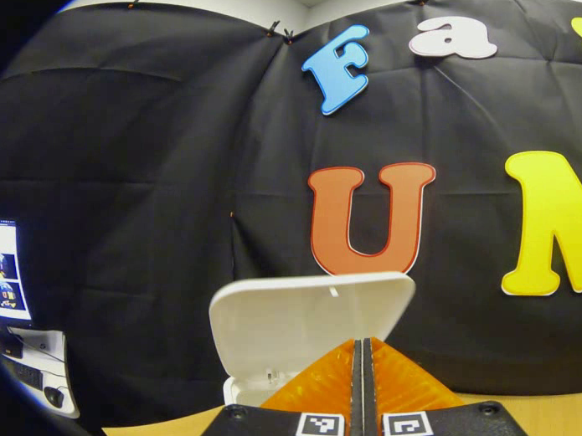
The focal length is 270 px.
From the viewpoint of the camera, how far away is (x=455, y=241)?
420 mm

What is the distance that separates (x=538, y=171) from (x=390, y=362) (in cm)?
46.9

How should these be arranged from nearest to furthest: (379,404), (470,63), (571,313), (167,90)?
1. (379,404)
2. (571,313)
3. (470,63)
4. (167,90)

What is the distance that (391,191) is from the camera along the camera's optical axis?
51.7 centimetres

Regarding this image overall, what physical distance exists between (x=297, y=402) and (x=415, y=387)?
0.05 meters

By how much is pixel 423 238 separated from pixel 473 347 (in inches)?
10.96

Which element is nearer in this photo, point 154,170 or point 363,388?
point 363,388

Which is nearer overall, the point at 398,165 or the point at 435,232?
the point at 435,232

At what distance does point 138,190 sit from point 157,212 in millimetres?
96

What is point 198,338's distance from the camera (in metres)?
0.73

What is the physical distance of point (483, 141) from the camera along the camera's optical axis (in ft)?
1.29

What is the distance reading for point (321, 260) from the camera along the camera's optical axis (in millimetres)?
621

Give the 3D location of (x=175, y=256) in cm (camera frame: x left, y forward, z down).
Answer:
(34.5, 72.7, 11.8)

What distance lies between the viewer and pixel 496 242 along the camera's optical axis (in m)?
0.37

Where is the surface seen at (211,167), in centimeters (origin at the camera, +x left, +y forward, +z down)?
(24.6, 77.4, -16.9)

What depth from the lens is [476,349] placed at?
365 millimetres

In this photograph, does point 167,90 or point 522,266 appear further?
point 167,90

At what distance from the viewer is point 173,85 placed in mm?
697

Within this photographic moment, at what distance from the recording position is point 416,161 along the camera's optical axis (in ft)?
1.60

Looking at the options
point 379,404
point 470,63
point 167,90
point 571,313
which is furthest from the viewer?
point 167,90

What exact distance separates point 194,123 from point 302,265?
0.57 metres

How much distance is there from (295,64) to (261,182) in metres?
0.48

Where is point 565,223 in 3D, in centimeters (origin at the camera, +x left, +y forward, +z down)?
(-45.4, 27.3, 0.3)
